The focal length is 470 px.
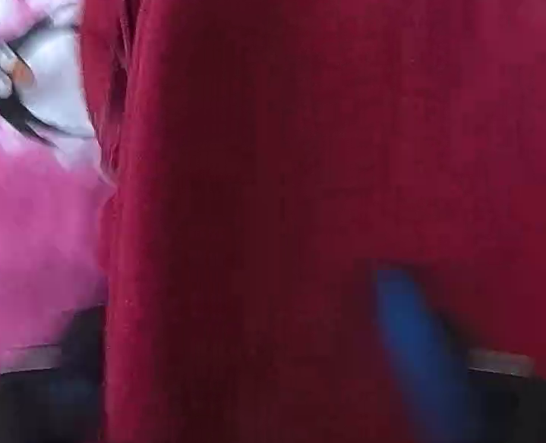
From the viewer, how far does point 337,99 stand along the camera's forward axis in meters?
0.109

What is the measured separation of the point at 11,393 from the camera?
6.6cm

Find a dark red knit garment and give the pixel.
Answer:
(344, 117)

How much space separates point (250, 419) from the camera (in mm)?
94

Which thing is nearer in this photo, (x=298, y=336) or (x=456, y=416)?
(x=456, y=416)

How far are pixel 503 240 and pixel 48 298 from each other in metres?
0.121

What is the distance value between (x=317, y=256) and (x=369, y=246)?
0.55 inches

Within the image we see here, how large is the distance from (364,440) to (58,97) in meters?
0.124

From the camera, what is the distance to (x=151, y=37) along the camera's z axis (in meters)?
0.084

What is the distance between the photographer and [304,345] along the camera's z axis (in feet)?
0.331

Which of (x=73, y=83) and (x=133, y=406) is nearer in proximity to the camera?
(x=133, y=406)

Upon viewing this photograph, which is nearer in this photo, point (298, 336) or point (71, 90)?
point (298, 336)

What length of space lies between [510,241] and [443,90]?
0.047 m

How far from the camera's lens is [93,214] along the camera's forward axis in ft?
0.394

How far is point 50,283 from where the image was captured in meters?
0.107

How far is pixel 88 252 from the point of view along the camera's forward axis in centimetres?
11.5

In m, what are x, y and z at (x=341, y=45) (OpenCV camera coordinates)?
(0.017, -0.044, 0.110)

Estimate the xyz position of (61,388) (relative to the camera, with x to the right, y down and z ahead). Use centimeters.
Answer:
(-3.6, 3.0, 7.2)
